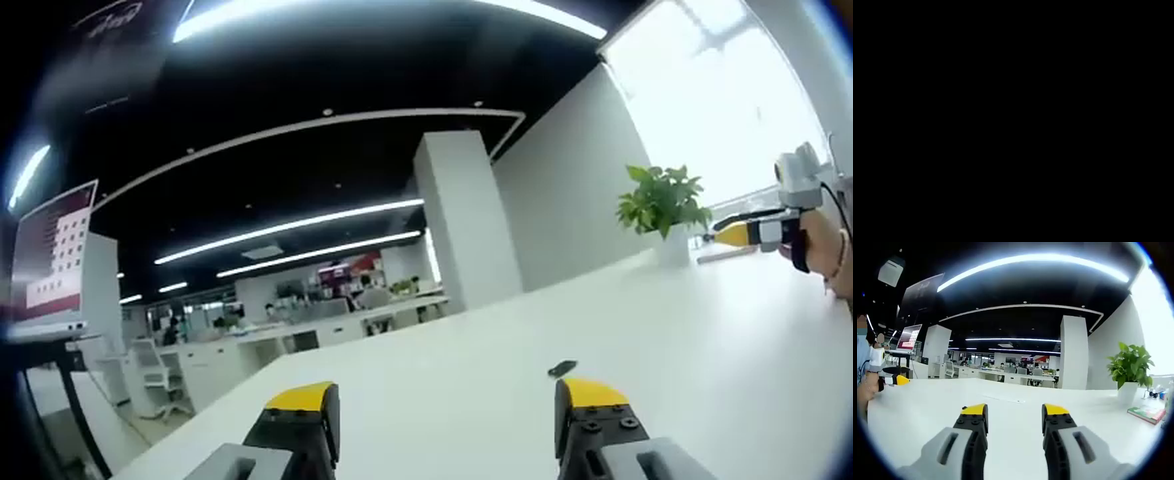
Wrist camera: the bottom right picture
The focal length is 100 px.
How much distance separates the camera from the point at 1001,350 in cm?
453.6

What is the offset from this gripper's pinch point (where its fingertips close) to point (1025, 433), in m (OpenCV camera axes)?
(0.016, 0.130, 0.087)

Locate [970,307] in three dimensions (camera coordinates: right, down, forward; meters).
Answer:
(-1.390, -1.665, 2.756)

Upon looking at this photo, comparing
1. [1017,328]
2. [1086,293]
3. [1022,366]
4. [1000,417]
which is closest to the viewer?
[1000,417]

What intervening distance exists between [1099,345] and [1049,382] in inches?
81.23

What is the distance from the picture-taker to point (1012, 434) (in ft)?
0.687

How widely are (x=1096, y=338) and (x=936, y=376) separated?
242.58 inches

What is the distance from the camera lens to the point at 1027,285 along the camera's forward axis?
5.977 feet

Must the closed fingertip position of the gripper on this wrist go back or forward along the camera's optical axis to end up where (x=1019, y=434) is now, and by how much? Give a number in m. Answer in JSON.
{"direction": "forward", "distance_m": 0.084}

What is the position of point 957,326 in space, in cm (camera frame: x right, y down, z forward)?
(-269.7, -157.7, 416.2)

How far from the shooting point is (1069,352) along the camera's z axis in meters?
2.416

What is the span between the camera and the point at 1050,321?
313.5 centimetres

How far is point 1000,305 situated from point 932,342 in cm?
352.4

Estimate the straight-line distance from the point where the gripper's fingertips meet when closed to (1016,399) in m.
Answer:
0.428

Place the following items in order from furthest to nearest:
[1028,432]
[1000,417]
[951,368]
[951,368]
[1000,417]
[1028,432]

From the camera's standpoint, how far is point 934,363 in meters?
3.441

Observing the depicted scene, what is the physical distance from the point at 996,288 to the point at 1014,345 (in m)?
2.773

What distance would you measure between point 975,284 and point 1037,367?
376.2 cm

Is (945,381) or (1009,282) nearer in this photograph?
(945,381)

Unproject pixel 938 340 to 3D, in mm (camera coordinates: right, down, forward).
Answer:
(-3671, -964, 3875)

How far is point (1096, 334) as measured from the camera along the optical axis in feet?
8.468

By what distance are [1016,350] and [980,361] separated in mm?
1719

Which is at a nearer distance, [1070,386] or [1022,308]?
[1070,386]

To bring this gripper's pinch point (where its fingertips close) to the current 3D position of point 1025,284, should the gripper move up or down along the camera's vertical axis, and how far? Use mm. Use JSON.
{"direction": "up", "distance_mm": 1668}

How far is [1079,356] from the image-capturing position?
2327 millimetres

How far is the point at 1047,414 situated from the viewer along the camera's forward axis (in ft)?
0.273
